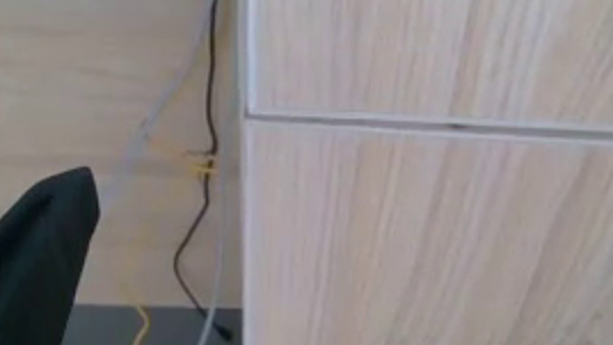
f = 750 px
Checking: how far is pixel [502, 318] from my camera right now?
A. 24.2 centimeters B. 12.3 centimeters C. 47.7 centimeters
C. 47.7 centimeters
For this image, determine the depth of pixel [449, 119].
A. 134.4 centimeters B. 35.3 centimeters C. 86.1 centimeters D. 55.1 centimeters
B. 35.3 centimeters
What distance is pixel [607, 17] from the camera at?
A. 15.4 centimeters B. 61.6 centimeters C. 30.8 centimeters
C. 30.8 centimeters
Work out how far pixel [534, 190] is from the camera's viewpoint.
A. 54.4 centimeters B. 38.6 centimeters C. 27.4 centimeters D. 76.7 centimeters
B. 38.6 centimeters
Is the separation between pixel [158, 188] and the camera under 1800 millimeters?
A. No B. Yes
B. Yes
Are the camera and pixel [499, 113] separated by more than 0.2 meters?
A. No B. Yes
B. Yes
